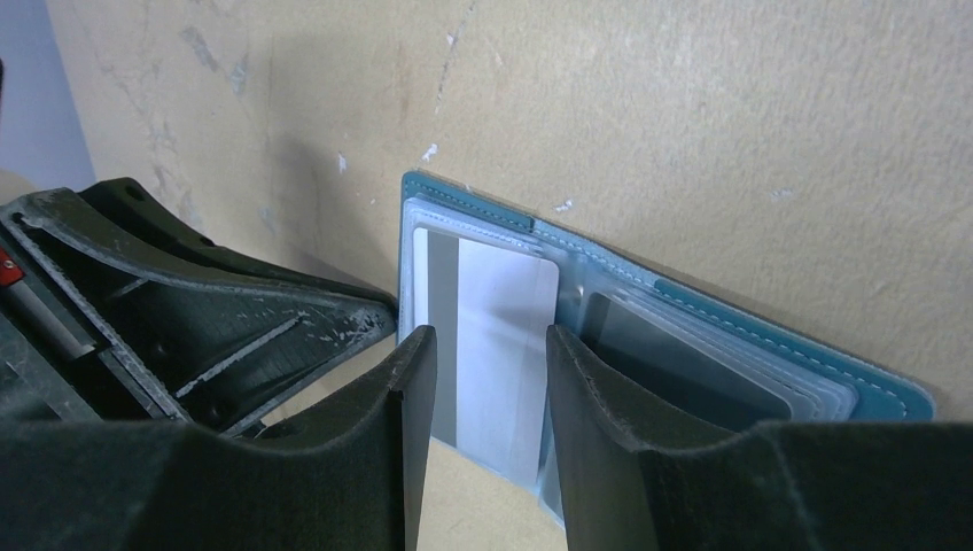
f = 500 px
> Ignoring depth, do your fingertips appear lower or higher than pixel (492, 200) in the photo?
lower
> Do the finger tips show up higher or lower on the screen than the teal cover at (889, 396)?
higher
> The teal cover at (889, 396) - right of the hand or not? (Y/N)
Y
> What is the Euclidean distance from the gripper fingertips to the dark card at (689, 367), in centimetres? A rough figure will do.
6 centimetres
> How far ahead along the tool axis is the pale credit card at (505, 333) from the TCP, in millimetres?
9 millimetres
